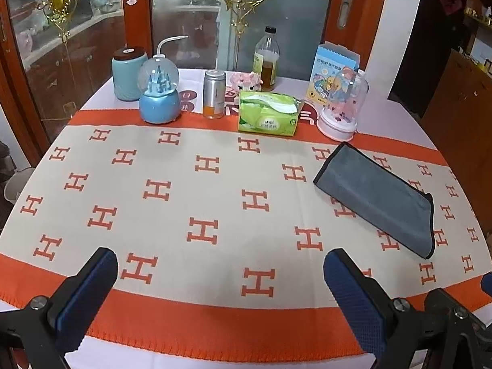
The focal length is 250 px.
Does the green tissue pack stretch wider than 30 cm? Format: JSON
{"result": false}

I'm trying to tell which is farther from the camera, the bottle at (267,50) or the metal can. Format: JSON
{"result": "bottle"}

